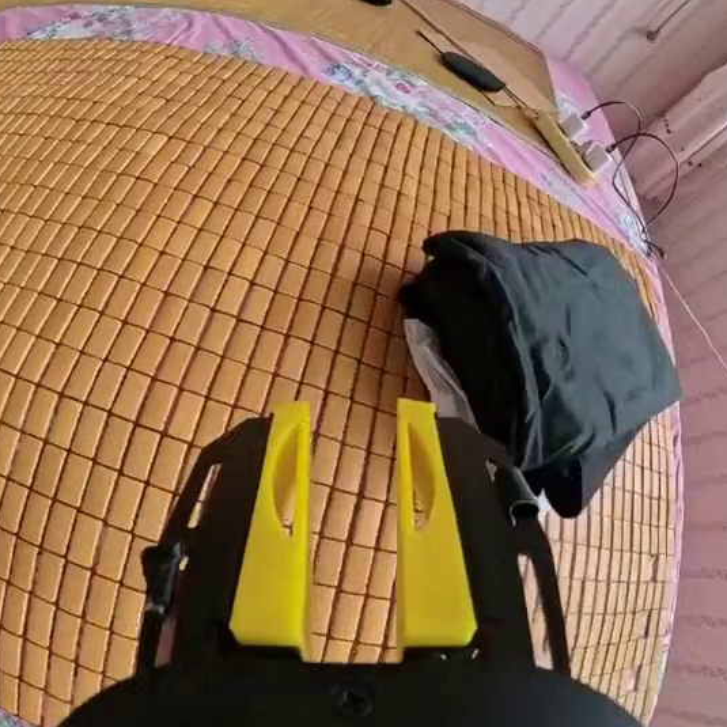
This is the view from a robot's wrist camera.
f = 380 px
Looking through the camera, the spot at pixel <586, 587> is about 38 centimeters away.
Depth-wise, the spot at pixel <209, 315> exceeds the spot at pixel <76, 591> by 13 centimeters.
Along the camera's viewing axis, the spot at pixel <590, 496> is 32 centimeters out.
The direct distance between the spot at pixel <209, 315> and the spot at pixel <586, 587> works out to 55 centimeters.
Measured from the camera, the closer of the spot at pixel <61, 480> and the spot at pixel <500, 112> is the spot at pixel <61, 480>.
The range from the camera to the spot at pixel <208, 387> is 33 centimeters.
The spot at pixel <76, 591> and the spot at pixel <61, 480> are 10 centimeters apart.
